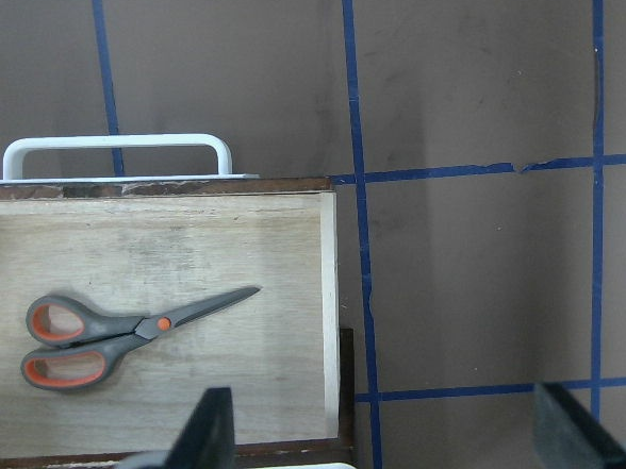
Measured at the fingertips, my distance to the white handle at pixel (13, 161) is 34.0 centimetres.
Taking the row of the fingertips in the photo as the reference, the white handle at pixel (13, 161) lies above it.
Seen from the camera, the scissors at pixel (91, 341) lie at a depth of 39.4 centimetres.
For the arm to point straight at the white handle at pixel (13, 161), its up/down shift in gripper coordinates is 7.8 centimetres up.
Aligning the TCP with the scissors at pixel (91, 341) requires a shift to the left.
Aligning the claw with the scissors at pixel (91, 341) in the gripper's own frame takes 21.5 centimetres left and 6.6 centimetres down.
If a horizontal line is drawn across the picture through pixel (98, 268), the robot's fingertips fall below it.
